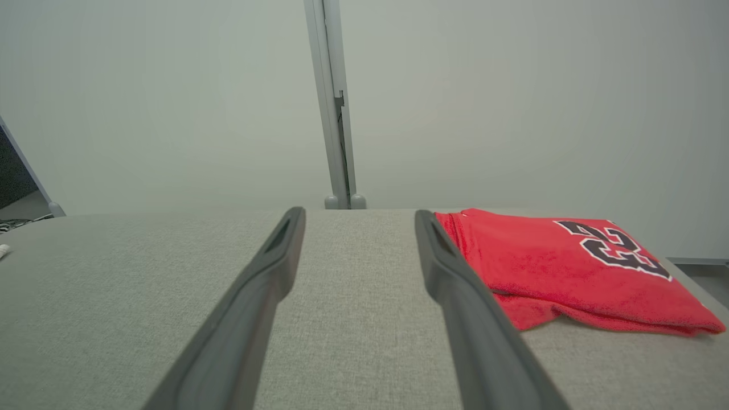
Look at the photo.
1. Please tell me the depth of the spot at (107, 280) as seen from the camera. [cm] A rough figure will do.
31cm
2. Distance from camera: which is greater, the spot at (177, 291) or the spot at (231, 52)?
The spot at (231, 52)
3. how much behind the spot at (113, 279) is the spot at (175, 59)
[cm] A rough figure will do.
31cm
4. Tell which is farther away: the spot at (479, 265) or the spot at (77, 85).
The spot at (77, 85)
